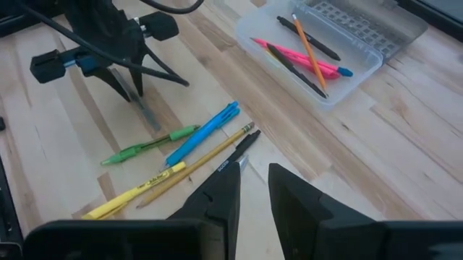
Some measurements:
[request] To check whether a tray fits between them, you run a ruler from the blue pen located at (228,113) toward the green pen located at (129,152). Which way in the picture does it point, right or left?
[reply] Left
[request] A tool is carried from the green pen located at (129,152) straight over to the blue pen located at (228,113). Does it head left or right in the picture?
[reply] Right
